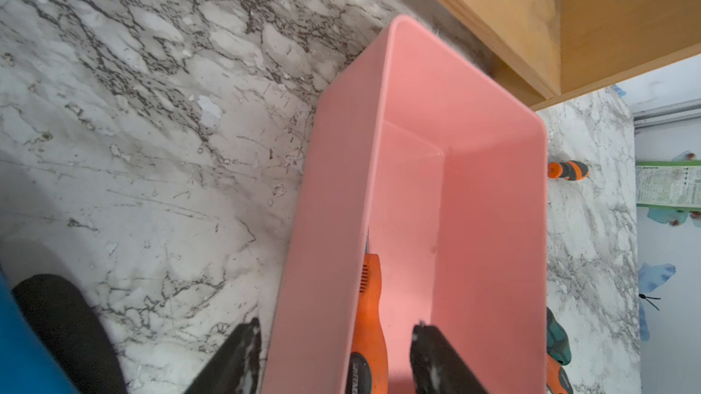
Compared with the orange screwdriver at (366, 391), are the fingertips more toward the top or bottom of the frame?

top

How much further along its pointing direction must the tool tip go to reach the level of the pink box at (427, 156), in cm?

17.9 centimeters

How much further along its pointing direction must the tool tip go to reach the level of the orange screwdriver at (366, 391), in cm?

2.9 centimeters

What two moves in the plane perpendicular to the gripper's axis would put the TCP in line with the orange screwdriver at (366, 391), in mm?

16 millimeters to the right / 80 millimeters down

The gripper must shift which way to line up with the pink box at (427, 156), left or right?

right

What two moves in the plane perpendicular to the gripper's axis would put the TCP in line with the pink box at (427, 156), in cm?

8.1 centimeters to the right / 2.7 centimeters down

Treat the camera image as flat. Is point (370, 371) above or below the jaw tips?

below

